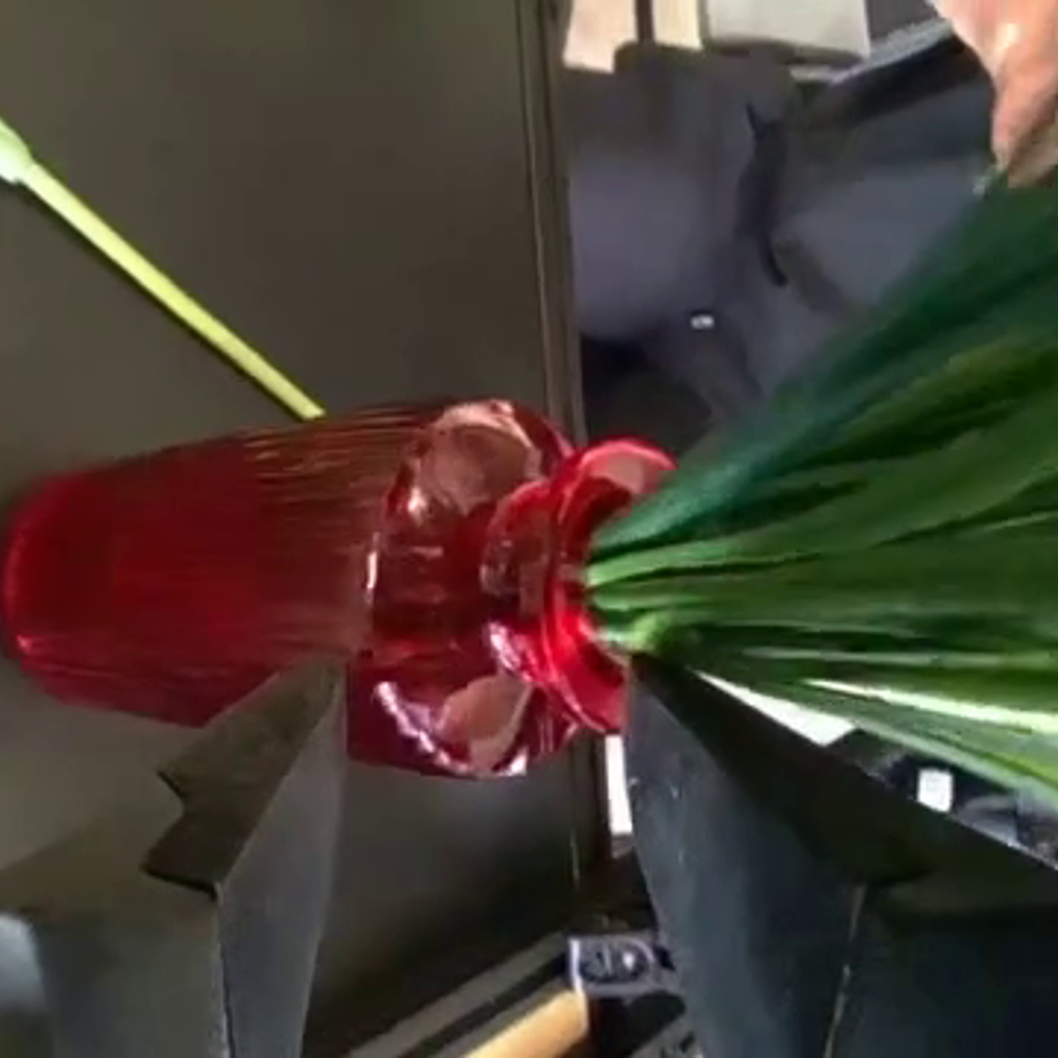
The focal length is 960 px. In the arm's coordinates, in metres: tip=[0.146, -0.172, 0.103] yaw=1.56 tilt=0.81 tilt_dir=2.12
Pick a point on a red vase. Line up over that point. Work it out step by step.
Red vase: at (295, 577)
Where the gripper would land: (414, 693)
Gap right in the picture: about -0.005 m
Gap up in the picture: about 0.014 m
Picture right, in the arm's axes = (cos(yaw), sin(yaw)) = (cos(1.56), sin(1.56)) = (0.011, 1.000)
Picture up, in the arm's axes = (-sin(yaw), cos(yaw)) = (-1.000, 0.011)
Move = gap right * picture right + gap up * picture up = -0.005 * (0.011, 1.000) + 0.014 * (-1.000, 0.011) = (-0.014, -0.005) m
New position = tip + move = (0.146, -0.172) + (-0.014, -0.005) = (0.132, -0.177) m
Distance to move = sqrt((-0.014)^2 + (-0.005)^2) = 0.015 m
Lined up before moving (within 0.02 m)? 0.015 < 0.02, so yes
